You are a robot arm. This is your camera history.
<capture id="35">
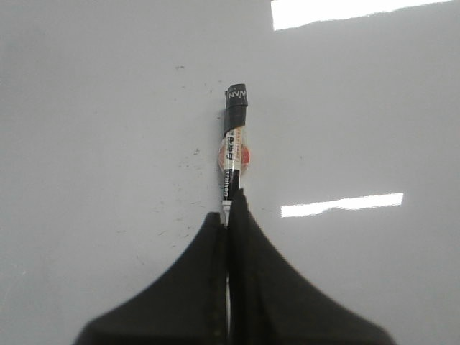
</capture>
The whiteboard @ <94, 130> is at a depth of 0.360 m.
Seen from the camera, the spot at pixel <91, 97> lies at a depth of 0.368 m.
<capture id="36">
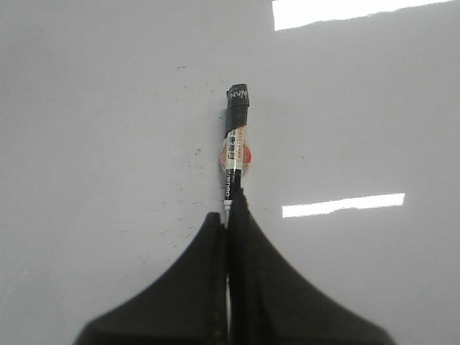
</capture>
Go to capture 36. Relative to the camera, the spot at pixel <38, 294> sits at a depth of 0.332 m.
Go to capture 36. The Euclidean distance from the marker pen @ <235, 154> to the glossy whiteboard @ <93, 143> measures 0.149 m.
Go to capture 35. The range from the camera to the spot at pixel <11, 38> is 0.389 m.
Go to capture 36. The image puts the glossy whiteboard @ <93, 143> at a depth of 0.358 m.
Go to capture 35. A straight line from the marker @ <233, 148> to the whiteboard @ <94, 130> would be 0.148 m long.
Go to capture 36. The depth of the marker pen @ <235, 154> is 0.319 m.
